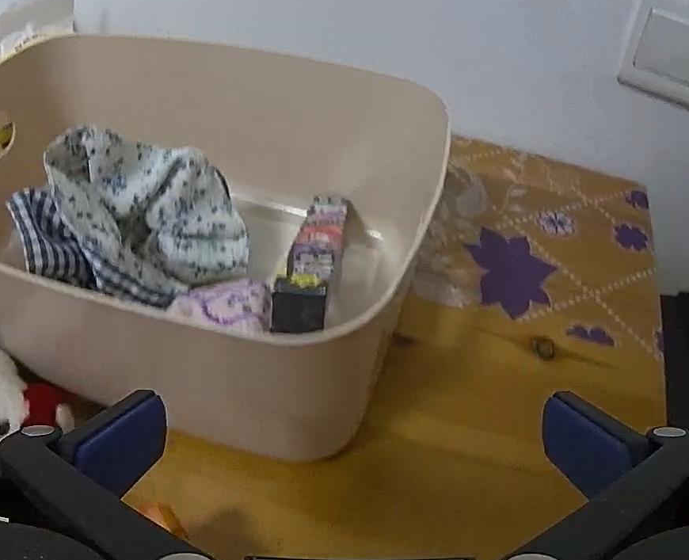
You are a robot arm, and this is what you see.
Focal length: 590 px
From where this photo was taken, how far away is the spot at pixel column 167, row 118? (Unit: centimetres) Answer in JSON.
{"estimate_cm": 38.2}
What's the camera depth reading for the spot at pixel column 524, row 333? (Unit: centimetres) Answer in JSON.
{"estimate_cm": 33.8}
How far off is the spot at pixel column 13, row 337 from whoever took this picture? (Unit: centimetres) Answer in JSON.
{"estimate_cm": 25.3}
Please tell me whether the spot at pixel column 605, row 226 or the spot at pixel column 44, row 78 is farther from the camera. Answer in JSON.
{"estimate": "spot at pixel column 605, row 226"}
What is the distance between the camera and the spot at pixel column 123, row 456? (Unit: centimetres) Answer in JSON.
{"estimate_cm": 10.3}
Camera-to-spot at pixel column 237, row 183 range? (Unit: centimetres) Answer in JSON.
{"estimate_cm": 39.9}
